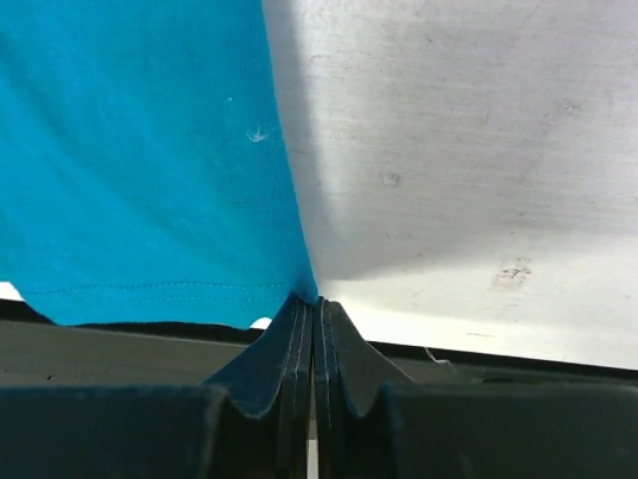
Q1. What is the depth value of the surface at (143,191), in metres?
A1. The surface at (143,191) sits about 0.133 m away.

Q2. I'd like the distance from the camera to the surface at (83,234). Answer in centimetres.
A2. Close to 15.2 cm.

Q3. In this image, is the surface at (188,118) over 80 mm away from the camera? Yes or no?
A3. Yes

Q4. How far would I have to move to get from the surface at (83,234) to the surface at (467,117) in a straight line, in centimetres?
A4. Approximately 12.3 cm.

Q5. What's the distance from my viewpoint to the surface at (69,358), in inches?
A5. Roughly 9.9 in from the viewpoint.

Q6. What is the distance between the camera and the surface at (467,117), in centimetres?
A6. Roughly 10.3 cm from the viewpoint.

